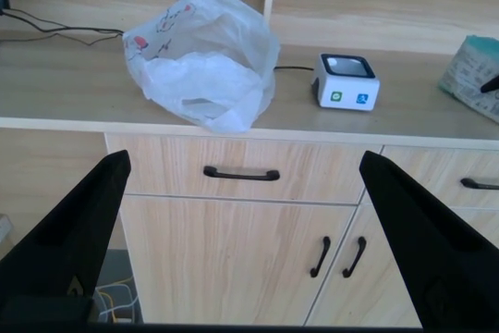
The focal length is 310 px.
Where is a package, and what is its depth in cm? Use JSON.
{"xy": [193, 74], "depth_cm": 41.7}
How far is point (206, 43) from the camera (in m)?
0.653
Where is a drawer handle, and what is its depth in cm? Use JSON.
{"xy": [361, 241], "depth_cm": 63.1}
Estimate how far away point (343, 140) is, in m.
0.484
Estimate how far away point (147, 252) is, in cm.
66.8
